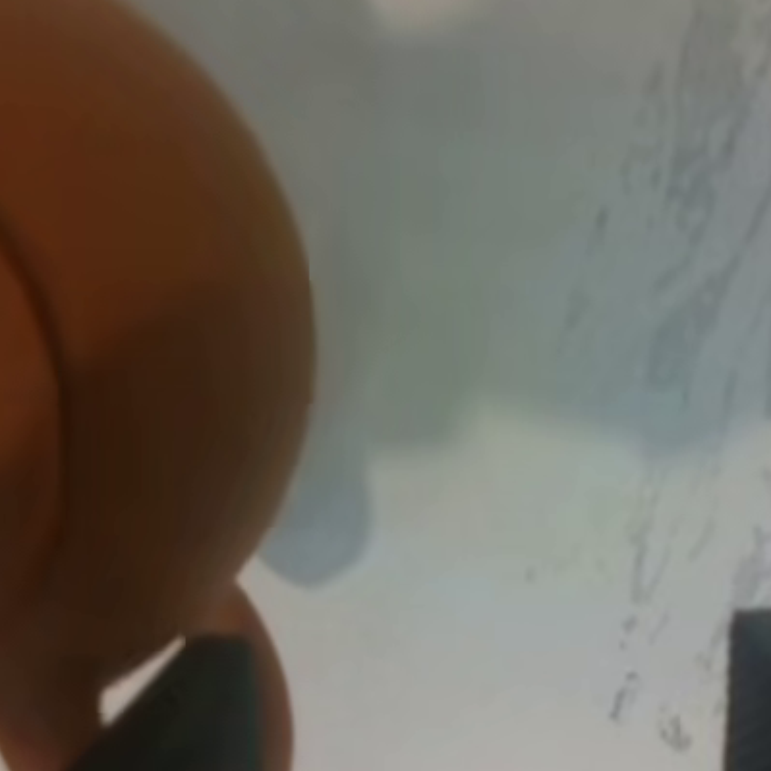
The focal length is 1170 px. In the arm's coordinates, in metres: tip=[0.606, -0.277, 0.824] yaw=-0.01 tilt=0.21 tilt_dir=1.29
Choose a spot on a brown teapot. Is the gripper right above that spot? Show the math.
Brown teapot: pixel (66, 315)
Where the gripper would land: (416, 491)
Offset right in the image ≈ -0.036 m
Offset up in the image ≈ 0.037 m
Image right, in the arm's axes = (cos(yaw), sin(yaw)) = (cos(-0.01), sin(-0.01)) = (1.000, -0.010)
Image up, in the arm's axes = (-sin(yaw), cos(yaw)) = (0.010, 1.000)
Move = offset right · image right + offset up · image up = -0.036 · (1.000, -0.010) + 0.037 · (0.010, 1.000) = (-0.036, 0.037) m
New position = tip + move = (0.606, -0.277) + (-0.036, 0.037) = (0.570, -0.240) m
Length of the move = √((-0.036)² + 0.037²) = 0.052 m
Lined up (within 0.02 m)? 0.052 ≥ 0.02, so no
